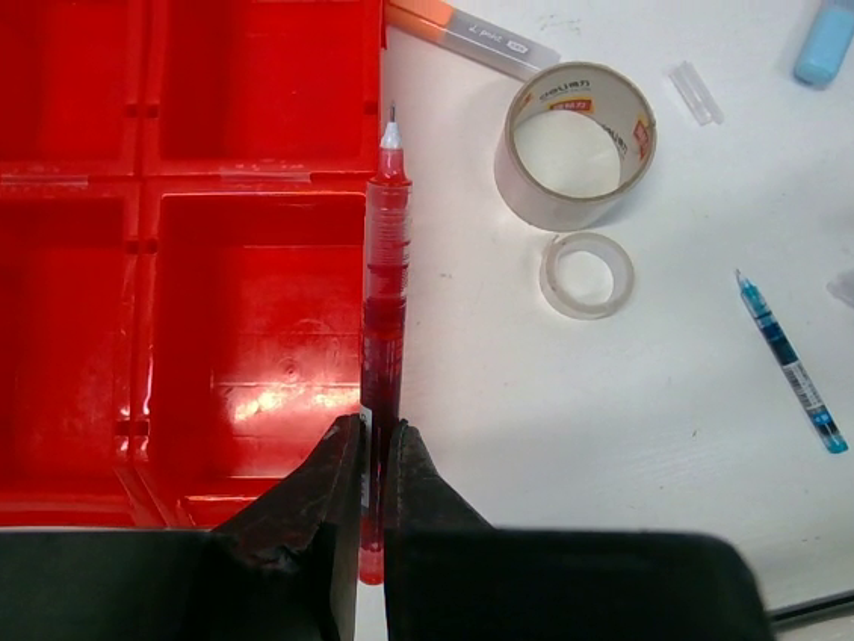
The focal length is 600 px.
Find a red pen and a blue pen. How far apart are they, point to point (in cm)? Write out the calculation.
Red pen: pixel (390, 189), depth ≈ 11.4 cm
Blue pen: pixel (786, 356), depth ≈ 35.5 cm
Gap in the image plane ≈ 23.6 cm
Depth gap = 35.5 − 11.4 = 24.1 cm
Straight-line distance = √(gap in the image plane² + depth gap²) = √(23.6² + 24.1²) = 33.7 cm
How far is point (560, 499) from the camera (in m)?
0.351
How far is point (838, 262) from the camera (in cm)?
36.3
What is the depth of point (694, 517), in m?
0.349
